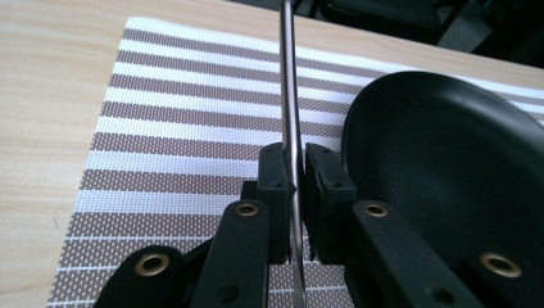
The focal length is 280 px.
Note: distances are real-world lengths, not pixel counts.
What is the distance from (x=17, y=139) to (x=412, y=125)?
0.789 ft

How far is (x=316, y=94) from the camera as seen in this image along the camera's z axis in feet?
0.693

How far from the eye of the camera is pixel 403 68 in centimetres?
26.3

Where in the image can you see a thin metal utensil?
[286,77]

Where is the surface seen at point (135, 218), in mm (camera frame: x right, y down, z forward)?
(-66, 31, 133)

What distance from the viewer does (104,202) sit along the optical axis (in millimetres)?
133

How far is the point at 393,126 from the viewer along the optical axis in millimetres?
197

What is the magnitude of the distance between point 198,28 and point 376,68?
0.157 meters

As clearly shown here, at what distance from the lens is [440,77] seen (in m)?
0.217

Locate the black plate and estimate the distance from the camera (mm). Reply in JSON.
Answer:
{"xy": [450, 154], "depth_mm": 202}

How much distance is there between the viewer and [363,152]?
6.76 inches

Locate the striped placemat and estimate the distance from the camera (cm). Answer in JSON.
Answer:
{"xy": [186, 122], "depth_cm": 16.8}

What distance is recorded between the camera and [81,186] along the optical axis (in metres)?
0.134

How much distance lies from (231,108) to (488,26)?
8.493 feet

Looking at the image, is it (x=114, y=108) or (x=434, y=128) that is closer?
(x=114, y=108)

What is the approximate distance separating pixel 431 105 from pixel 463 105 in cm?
2.9

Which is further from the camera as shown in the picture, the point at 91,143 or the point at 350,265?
the point at 91,143

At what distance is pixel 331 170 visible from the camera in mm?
87

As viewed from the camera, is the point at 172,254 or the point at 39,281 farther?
the point at 39,281

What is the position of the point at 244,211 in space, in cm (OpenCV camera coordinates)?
(-0.7, 1.5, 7.3)
